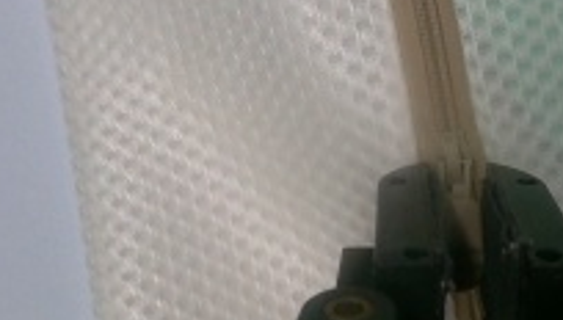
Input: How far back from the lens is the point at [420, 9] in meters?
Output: Approximately 0.112 meters.
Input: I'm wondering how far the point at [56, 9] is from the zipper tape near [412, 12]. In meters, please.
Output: Roughly 0.084 meters.
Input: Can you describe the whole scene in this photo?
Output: A whitish mesh fabric with a tan zipper fills most of the view, with a plain pale bluish area on the left and a green tint at the upper right. The dark jaws of a gripper are at the lower right, on either side of the zipper.
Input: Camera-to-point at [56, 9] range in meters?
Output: It's 0.150 meters away.
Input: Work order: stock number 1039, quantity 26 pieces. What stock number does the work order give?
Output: Stock number 1039
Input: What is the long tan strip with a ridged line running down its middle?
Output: It is a zipper.
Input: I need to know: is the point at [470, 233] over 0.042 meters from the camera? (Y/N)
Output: Y
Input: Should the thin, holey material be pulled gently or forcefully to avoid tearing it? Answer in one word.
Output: Gently
